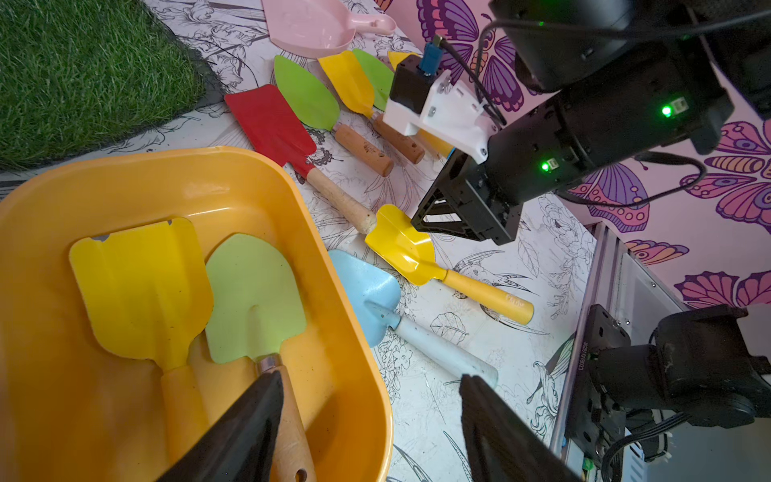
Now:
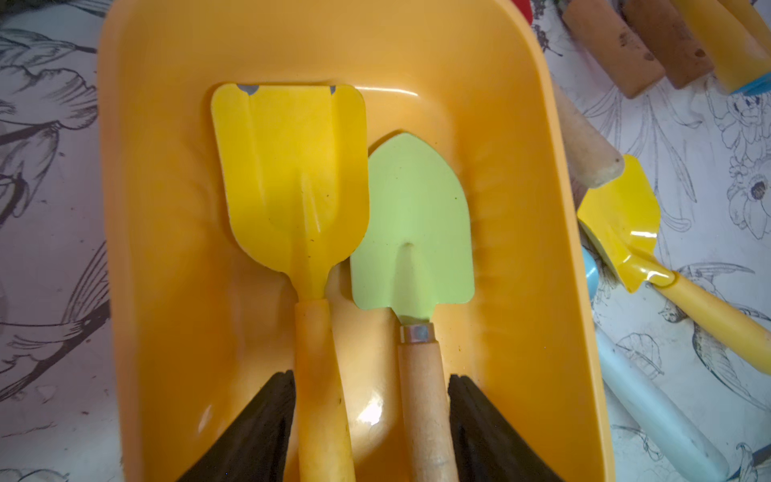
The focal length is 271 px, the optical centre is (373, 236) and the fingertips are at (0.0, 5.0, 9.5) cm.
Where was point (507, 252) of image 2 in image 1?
[317, 291]
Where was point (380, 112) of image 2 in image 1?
[217, 225]
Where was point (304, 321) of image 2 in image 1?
[168, 387]
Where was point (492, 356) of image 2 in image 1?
[333, 364]
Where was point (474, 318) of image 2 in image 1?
[317, 342]
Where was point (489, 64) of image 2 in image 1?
[270, 185]
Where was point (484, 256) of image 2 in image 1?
[308, 297]
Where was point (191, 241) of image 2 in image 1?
[58, 356]
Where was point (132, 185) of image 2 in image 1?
[5, 323]
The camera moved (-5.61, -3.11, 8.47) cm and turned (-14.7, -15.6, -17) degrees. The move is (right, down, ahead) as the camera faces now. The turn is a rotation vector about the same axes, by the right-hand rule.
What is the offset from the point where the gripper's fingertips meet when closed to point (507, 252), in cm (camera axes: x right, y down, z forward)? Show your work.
Same point in image 1: (317, 291)
Lens distortion: small
Corrected for the turn = (317, 291) rotated by (14.7, 15.6, 17) degrees = (388, 214)
Shift in x = 388 - 507 = -119 px
Pixels from centre = 388 - 373 = 15 px
Depth = (focal length · move right - pixels from centre · move ahead) / shift = (271 · (-5.61) - 15 · 8.47) / (-119) = (-1520.31 - 127.05) / (-119) = -1647.36 / (-119) = 13.8 cm
Right of the camera = (x - centre x) · depth / focal length = (507 - 373) · 13.8 / 271 = 6.8 cm
Down from the camera = (y - centre y) · depth / focal length = (252 - 236) · 13.8 / 271 = 0.8 cm
From the fingertips = (right, down, depth) - fingertips = (6.8, 0.8, 13.8) - (0.0, 5.0, 9.5) = (6.8, -4.2, 4.3) cm
Between the fingers? no
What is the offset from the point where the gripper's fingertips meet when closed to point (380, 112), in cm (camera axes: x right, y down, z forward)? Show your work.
Same point in image 1: (217, 225)
Lens distortion: small
Corrected for the turn = (217, 225) rotated by (14.7, 15.6, 17) degrees = (316, 125)
Shift in x = 316 - 380 = -64 px
Pixels from centre = 316 - 373 = -57 px
Depth = (focal length · move right - pixels from centre · move ahead) / shift = (271 · (-5.61) - (-57) · 8.47) / (-64) = (-1520.31 - (-482.79)) / (-64) = -1037.52 / (-64) = 16.2 cm
Right of the camera ≈ 0.4 cm
Down from the camera ≈ -6.9 cm
From the fingertips = (right, down, depth) - fingertips = (0.4, -6.9, 16.2) - (0.0, 5.0, 9.5) = (0.4, -11.9, 6.7) cm
Between the fingers? no
